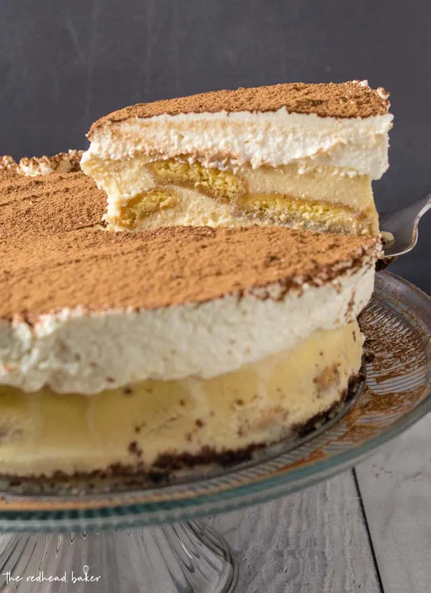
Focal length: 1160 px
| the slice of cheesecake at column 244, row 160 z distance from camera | 15.8 in |
